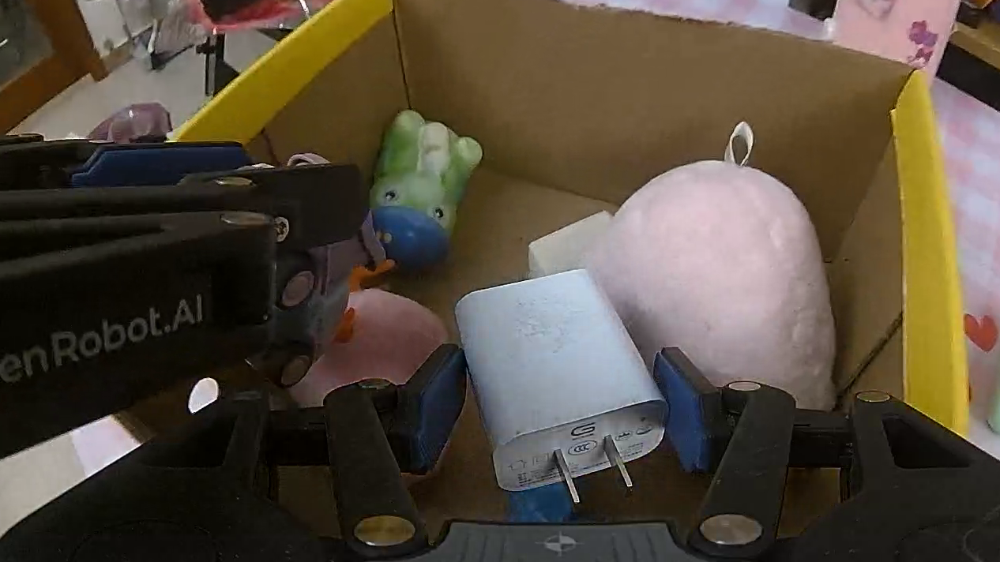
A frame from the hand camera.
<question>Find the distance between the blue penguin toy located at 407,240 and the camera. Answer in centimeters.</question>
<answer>24.5 centimeters.</answer>
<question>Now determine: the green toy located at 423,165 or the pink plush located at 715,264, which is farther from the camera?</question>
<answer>It would be the green toy.</answer>
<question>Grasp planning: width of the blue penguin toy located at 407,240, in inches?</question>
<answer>Approximately 1.6 inches.</answer>
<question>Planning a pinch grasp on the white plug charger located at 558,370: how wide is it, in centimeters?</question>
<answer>Just about 3.8 centimeters.</answer>
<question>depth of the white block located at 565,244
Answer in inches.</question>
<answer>9.6 inches.</answer>
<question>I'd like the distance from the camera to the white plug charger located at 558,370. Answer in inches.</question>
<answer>The white plug charger located at 558,370 sits about 5.0 inches away.</answer>
